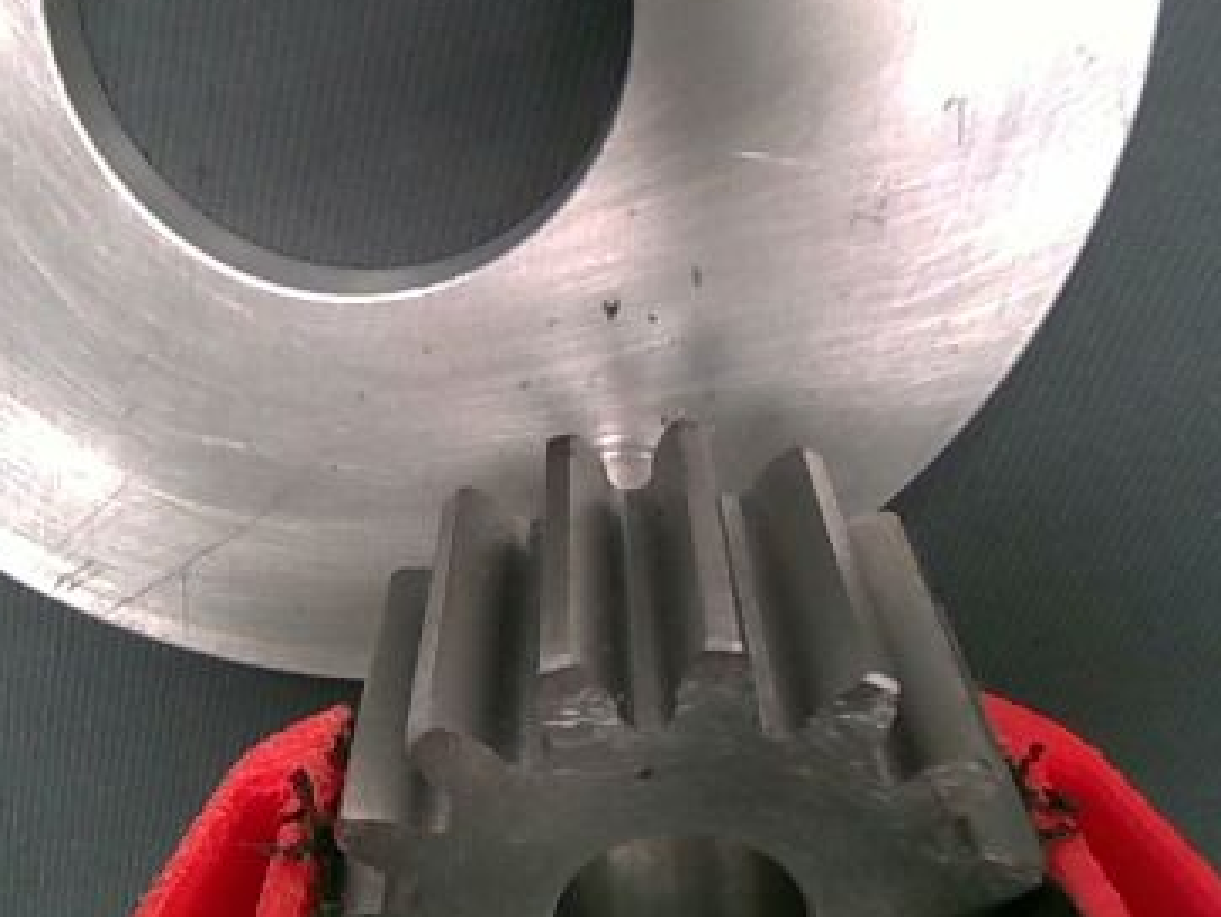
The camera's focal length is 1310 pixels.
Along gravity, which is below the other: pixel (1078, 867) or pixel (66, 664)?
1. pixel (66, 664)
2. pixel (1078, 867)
1
